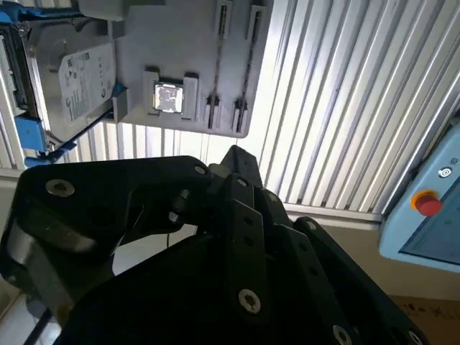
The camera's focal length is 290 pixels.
Suppose the picture is mirrored left-to-right. Is the red button at column 428, row 205 then to the right or left of the square silver processor chip at column 168, row 98?
A: right
B: left
-> B
If the red button at column 428, row 205 is struck on the side facing away from the square silver processor chip at column 168, row 98, which way does it get knocked from the camera's view, right or left?
A: right
B: left
-> B
